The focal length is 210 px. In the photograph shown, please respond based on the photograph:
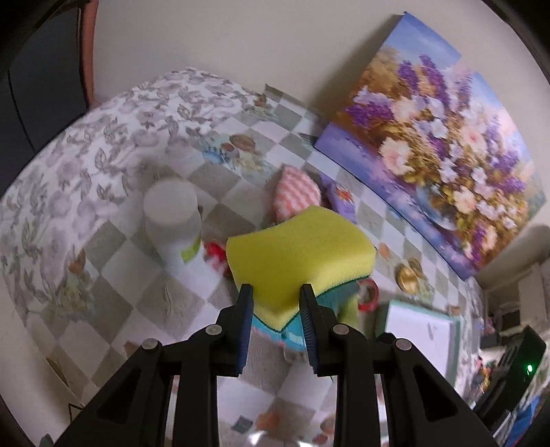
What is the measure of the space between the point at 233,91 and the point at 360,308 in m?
0.546

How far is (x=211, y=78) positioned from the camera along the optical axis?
44.4 cm

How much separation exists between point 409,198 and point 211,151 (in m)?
0.415

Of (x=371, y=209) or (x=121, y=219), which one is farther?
(x=371, y=209)

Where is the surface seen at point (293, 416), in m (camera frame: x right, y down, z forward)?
(0.024, 0.229, 0.194)

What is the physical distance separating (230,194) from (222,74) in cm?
43.1

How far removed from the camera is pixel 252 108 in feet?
1.386

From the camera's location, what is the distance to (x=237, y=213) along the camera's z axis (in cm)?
29.4

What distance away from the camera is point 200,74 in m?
0.443

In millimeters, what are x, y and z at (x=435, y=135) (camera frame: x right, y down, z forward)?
(320, -200, 291)

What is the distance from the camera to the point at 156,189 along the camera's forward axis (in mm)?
161

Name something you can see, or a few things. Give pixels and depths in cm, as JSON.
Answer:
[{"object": "white bottle", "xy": [172, 220], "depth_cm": 15.6}, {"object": "flower painting", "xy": [437, 148], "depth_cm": 30.4}, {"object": "checkered tablecloth", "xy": [113, 241], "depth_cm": 21.8}]

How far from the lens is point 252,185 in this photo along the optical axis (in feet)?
1.059

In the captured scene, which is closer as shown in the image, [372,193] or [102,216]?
[102,216]

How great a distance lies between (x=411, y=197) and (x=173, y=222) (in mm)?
454

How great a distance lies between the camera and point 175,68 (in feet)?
1.428

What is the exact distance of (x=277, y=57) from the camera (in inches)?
15.03

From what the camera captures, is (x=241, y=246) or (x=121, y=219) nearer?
(x=241, y=246)
